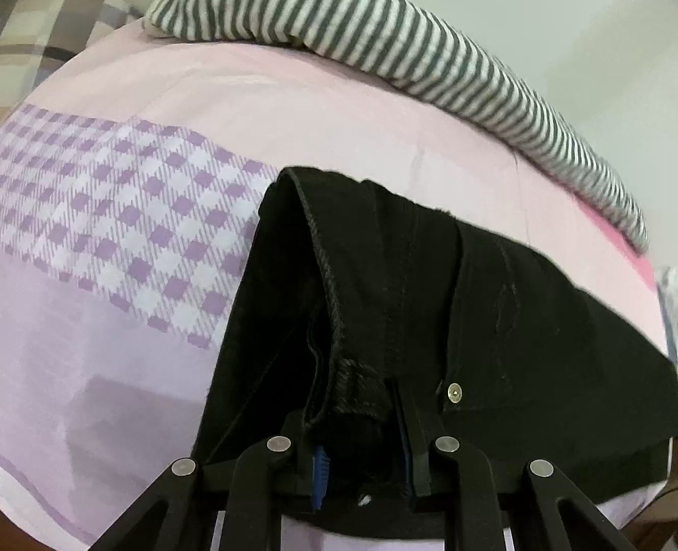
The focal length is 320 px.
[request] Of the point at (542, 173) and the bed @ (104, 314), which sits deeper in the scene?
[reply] the point at (542, 173)
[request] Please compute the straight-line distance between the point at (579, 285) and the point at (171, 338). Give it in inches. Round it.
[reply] Approximately 16 in.
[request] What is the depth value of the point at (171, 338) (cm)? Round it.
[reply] It's roughly 14 cm from the lens.
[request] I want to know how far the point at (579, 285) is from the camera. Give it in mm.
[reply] 301 mm or so.
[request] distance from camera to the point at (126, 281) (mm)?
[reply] Maybe 146 mm.
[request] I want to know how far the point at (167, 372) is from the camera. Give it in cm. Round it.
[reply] The point at (167, 372) sits about 14 cm away.
